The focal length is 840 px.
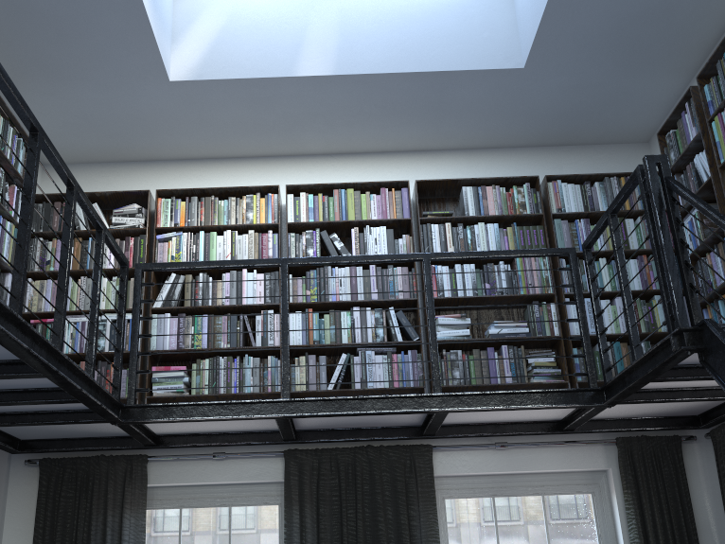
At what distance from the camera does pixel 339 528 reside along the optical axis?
5194 millimetres

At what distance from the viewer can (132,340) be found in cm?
469

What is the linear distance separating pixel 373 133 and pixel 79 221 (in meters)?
2.14

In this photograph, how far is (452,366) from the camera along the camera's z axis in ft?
17.6

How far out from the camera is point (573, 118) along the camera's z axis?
588cm

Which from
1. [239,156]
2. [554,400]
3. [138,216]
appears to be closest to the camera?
[554,400]

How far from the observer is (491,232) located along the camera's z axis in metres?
5.72

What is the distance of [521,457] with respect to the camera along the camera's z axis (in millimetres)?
5459

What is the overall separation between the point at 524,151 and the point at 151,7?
2.93m

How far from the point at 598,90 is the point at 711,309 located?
1628mm

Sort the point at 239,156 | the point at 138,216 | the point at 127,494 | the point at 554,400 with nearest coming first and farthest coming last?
the point at 554,400
the point at 127,494
the point at 138,216
the point at 239,156

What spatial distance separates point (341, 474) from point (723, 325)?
2.58 m

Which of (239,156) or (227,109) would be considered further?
(239,156)

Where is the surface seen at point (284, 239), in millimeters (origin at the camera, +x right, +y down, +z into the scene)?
(-556, -230, 5939)

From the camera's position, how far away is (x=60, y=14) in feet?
14.8

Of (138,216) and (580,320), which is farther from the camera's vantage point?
(138,216)

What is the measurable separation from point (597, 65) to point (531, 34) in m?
0.54

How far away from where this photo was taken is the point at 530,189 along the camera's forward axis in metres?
6.03

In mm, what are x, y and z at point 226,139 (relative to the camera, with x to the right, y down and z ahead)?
(-965, -942, 5891)

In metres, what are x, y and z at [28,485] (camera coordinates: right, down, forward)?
(-2.12, 1.36, 5.31)

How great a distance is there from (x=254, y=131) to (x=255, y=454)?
7.18ft

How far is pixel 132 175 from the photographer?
608 cm

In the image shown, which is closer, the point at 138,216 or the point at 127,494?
the point at 127,494
